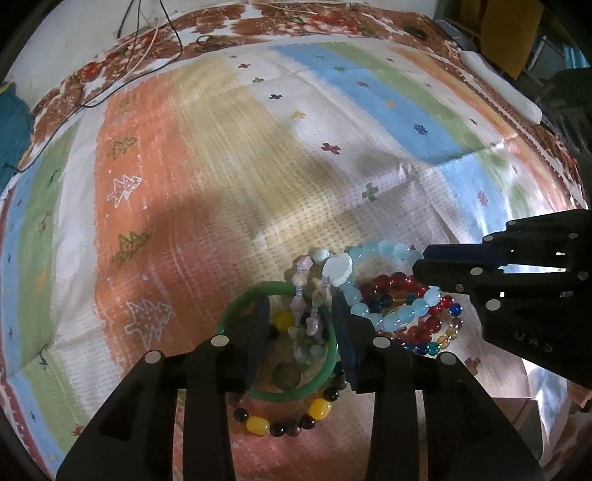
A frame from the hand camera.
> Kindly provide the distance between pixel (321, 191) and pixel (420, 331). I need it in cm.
12.7 centimetres
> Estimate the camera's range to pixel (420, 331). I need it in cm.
13.5 centimetres
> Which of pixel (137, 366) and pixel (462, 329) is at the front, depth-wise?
pixel (137, 366)
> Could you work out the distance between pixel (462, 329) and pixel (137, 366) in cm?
20.4 centimetres
